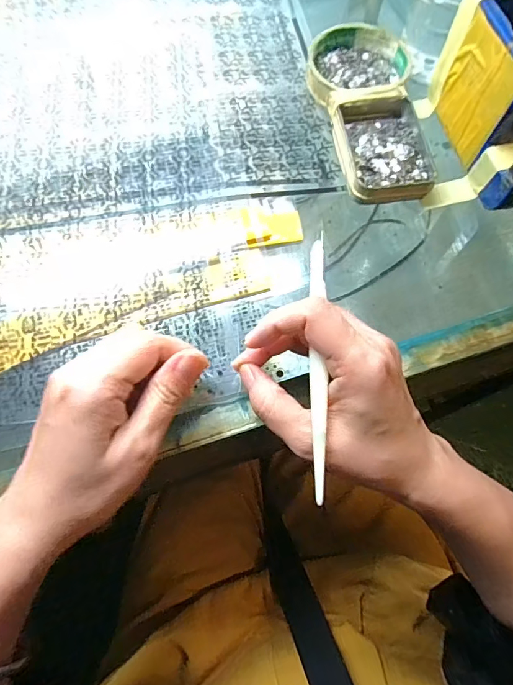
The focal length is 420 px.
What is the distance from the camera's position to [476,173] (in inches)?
12.25

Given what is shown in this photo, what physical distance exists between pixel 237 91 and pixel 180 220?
13.9 centimetres

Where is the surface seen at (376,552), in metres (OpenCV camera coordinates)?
(0.112, 0.196, 0.401)

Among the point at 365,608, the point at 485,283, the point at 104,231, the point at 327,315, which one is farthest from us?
the point at 485,283

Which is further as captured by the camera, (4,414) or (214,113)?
(214,113)

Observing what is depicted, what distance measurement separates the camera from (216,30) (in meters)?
0.377

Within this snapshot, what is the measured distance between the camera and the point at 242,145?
32.5cm

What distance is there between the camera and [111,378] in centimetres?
20.0

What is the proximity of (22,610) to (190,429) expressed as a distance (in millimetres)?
122

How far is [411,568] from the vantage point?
392 millimetres

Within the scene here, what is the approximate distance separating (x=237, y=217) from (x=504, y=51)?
19.8cm

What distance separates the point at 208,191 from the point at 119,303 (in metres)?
0.105

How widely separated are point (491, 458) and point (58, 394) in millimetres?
1104

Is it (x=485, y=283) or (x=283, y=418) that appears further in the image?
(x=485, y=283)

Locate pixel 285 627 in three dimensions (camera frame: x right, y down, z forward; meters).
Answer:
(0.024, 0.240, 0.362)

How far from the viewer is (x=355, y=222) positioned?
1.692ft

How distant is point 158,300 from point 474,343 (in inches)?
8.35

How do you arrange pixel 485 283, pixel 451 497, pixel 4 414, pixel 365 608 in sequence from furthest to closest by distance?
pixel 485 283, pixel 365 608, pixel 4 414, pixel 451 497

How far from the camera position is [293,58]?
0.372 meters

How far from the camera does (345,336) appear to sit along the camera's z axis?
20.6 centimetres

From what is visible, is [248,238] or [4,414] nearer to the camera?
[4,414]

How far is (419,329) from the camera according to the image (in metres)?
0.463

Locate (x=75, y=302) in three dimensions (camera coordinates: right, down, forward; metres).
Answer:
(-0.119, -0.026, 0.276)
